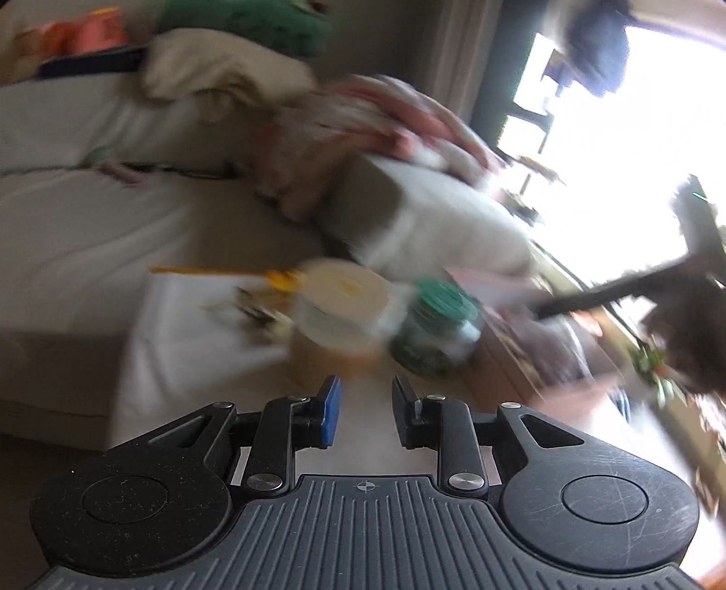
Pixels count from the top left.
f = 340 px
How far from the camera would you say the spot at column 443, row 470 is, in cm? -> Close to 6.4 centimetres.
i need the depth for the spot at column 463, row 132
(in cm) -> 58.3 centimetres from the camera.
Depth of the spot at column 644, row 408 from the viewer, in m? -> Close to 1.318 metres.
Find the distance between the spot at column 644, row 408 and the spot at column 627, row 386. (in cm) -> That's roughly 20.2 centimetres.
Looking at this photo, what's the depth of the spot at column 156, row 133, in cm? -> Maybe 69.9 centimetres.
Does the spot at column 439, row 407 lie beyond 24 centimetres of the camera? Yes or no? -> no
